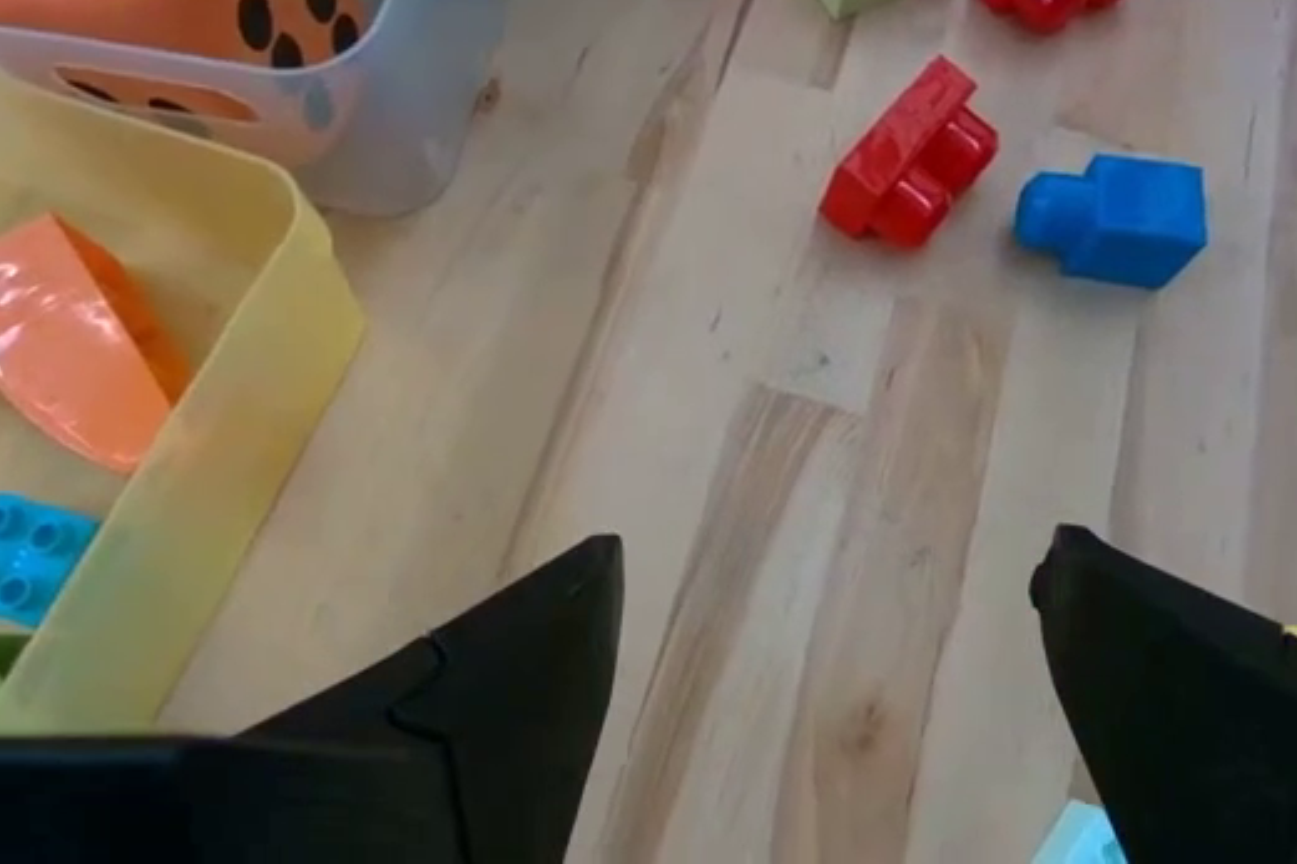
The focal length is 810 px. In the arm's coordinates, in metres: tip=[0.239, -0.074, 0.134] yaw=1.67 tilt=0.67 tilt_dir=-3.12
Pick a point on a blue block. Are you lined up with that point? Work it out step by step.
Blue block: pixel (26, 544)
Spot straight below the gripper: (758, 635)
Offset right in the image: about -0.213 m
Offset up in the image: about 0.024 m
Image right, in the arm's axes = (cos(yaw), sin(yaw)) = (cos(1.67), sin(1.67)) = (-0.099, 0.995)
Image up, in the arm's axes = (-sin(yaw), cos(yaw)) = (-0.995, -0.099)
Move = offset right * image right + offset up * image up = -0.213 * (-0.099, 0.995) + 0.024 * (-0.995, -0.099) = (-0.003, -0.214) m
Goal = tip + move = (0.239, -0.074) + (-0.003, -0.214) = (0.236, -0.288) m
Distance to move = sqrt((-0.003)^2 + (-0.214)^2) = 0.214 m
Lined up (within 0.02 m)? 0.214 >= 0.02, so no
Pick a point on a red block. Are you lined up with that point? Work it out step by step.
Red block: pixel (914, 163)
Spot straight below the gripper: (758, 635)
Offset right in the image: about 0.053 m
Offset up in the image: about 0.157 m
Image right, in the arm's axes = (cos(yaw), sin(yaw)) = (cos(1.67), sin(1.67)) = (-0.099, 0.995)
Image up, in the arm's axes = (-sin(yaw), cos(yaw)) = (-0.995, -0.099)
Move = offset right * image right + offset up * image up = 0.053 * (-0.099, 0.995) + 0.157 * (-0.995, -0.099) = (-0.161, 0.037) m
Goal = tip + move = (0.239, -0.074) + (-0.161, 0.037) = (0.078, -0.037) m
Distance to move = sqrt((-0.161)^2 + 0.037^2) = 0.165 m
Lined up (within 0.02 m)? 0.165 >= 0.02, so no
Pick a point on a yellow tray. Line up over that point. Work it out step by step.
Yellow tray: pixel (195, 212)
Spot straight below the gripper: (758, 635)
Offset right in the image: about -0.190 m
Offset up in the image: about 0.135 m
Image right, in the arm's axes = (cos(yaw), sin(yaw)) = (cos(1.67), sin(1.67)) = (-0.099, 0.995)
Image up, in the arm's axes = (-sin(yaw), cos(yaw)) = (-0.995, -0.099)
Move = offset right * image right + offset up * image up = -0.190 * (-0.099, 0.995) + 0.135 * (-0.995, -0.099) = (-0.116, -0.202) m
Goal = tip + move = (0.239, -0.074) + (-0.116, -0.202) = (0.123, -0.276) m
Distance to move = sqrt((-0.116)^2 + (-0.202)^2) = 0.233 m
Lined up before moving (within 0.02 m)? 0.233 >= 0.02, so no
